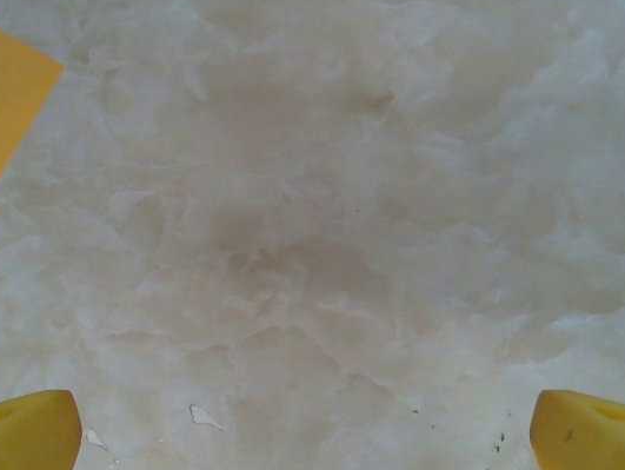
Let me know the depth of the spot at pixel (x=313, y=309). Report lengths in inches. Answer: It's roughly 7.6 in from the lens.
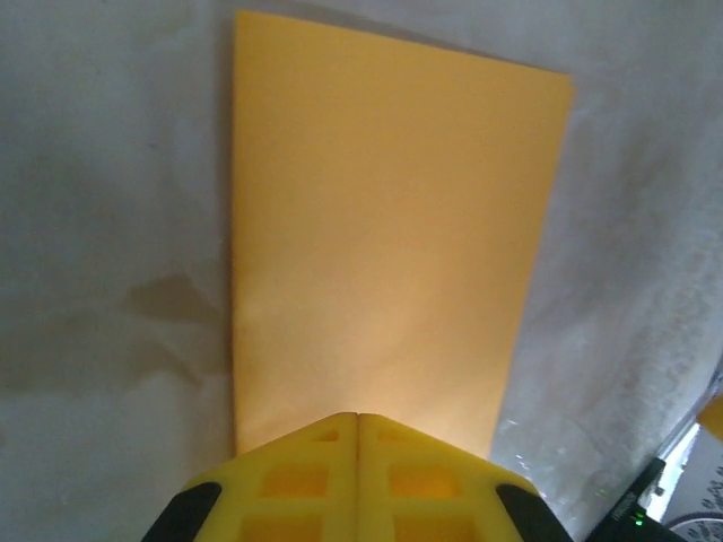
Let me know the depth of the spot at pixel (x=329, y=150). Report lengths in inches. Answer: It's roughly 3.0 in from the lens.
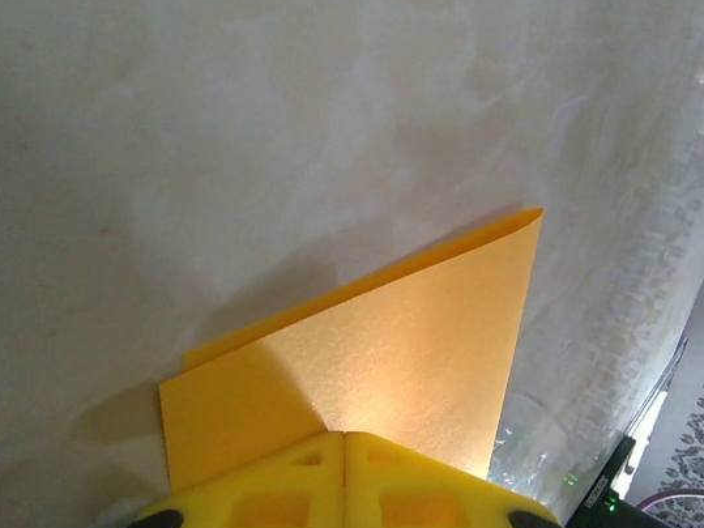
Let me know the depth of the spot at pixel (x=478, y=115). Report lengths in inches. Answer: It's roughly 3.7 in from the lens.
